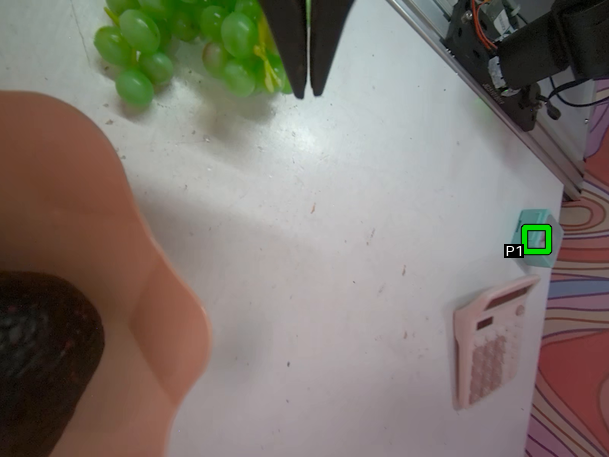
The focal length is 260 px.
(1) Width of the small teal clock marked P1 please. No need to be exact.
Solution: roughly 7 centimeters
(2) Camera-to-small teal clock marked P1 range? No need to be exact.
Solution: roughly 34 centimeters
